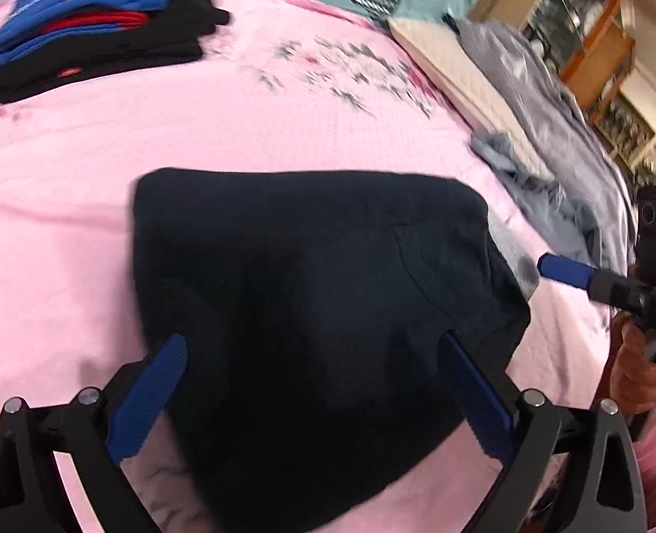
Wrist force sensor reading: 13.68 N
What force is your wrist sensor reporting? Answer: The wrist sensor is reporting 13.68 N.
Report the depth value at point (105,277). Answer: 14 cm
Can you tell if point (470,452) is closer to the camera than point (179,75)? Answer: Yes
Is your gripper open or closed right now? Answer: It is open.
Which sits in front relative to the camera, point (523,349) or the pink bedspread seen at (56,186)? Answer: The pink bedspread seen at (56,186)
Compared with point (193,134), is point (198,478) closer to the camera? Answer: Yes
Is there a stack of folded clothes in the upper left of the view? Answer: Yes, a stack of folded clothes is in the upper left.
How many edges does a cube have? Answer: A cube has 12 edges.
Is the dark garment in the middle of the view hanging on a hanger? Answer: No, it is lying flat on the bed.
